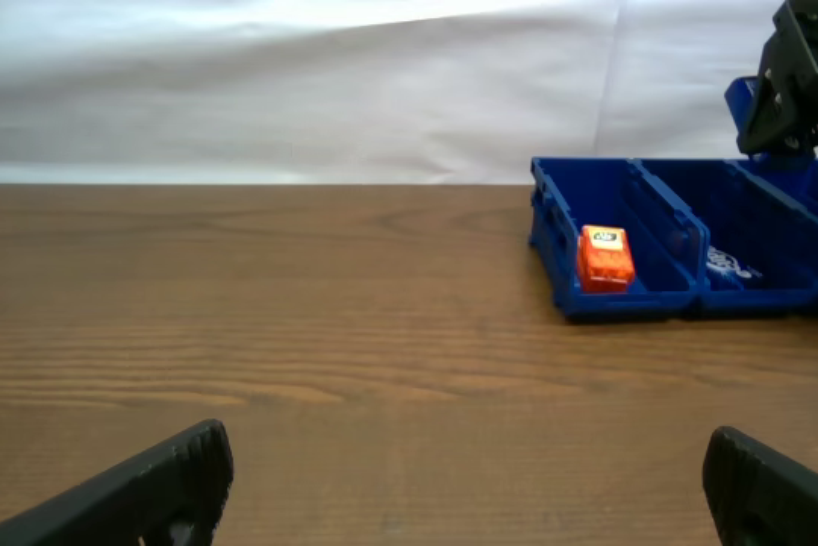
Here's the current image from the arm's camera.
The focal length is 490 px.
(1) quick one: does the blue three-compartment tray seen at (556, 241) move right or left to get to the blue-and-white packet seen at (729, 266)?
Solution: right
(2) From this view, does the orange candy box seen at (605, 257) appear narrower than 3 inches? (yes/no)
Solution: yes
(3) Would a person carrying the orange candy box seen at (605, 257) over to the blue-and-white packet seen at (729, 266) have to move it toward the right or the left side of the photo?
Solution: right
